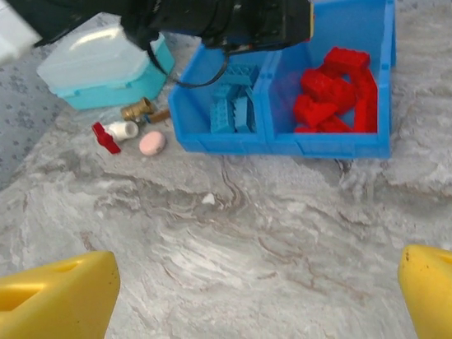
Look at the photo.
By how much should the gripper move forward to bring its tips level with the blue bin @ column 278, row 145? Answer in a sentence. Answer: The remaining forward travel before the fingers are even with the blue bin @ column 278, row 145 is 312 millimeters.
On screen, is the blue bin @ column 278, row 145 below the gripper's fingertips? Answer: No.
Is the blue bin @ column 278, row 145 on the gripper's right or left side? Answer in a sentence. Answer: To reach the blue bin @ column 278, row 145, the hand has to go right.
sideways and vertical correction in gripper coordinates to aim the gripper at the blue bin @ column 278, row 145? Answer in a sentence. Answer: The gripper should go 32 millimeters to the right and 113 millimeters down.
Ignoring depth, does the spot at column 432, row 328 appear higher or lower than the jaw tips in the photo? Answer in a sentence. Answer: In the photo, the spot at column 432, row 328 appears lower than the jaw tips.
